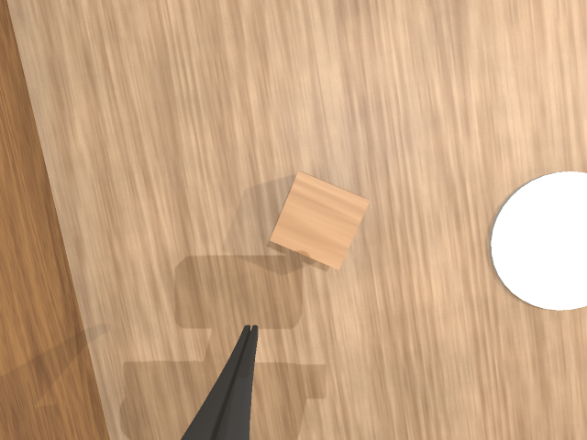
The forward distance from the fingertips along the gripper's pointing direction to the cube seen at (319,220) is 9 cm.
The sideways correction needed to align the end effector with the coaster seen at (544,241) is 20 cm right.
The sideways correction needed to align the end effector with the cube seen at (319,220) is 3 cm right.
